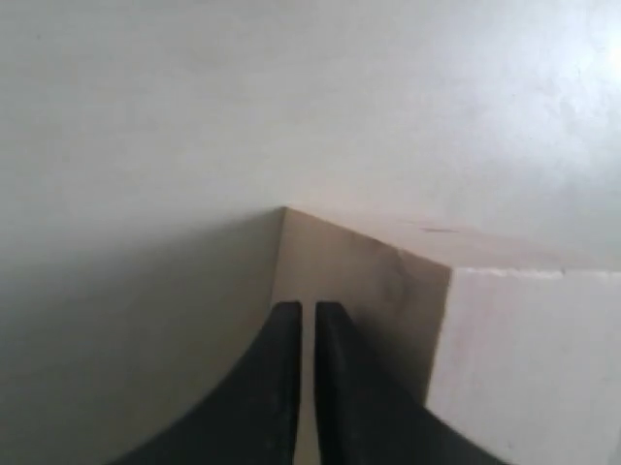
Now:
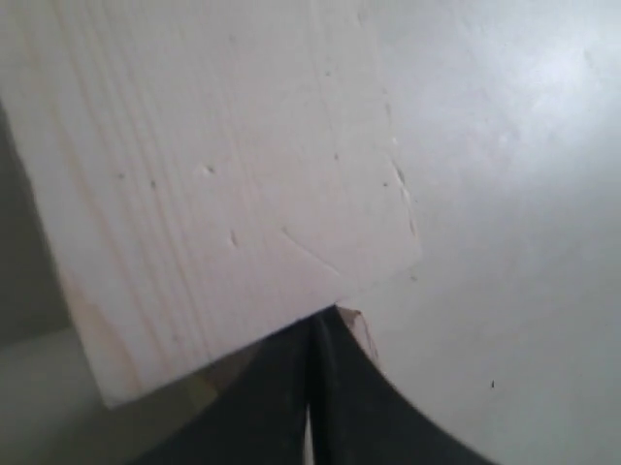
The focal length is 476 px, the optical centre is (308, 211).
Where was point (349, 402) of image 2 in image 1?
on the gripper
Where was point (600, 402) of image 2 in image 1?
out of view
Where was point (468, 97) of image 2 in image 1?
out of view
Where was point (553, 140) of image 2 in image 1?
out of view
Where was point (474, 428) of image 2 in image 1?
out of view
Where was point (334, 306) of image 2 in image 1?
on the gripper
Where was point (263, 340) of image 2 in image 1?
on the gripper
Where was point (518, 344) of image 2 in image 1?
out of view
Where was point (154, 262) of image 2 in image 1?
out of view
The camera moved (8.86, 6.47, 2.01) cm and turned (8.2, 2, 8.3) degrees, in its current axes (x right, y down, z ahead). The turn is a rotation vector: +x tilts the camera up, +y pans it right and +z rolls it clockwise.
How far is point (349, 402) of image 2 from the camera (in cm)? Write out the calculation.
Match in image 1: it moves with the camera, so can't triangulate
Estimated depth: about 7.4 cm
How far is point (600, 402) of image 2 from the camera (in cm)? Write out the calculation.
Match in image 1: out of view, so can't triangulate
Estimated depth: about 29.9 cm
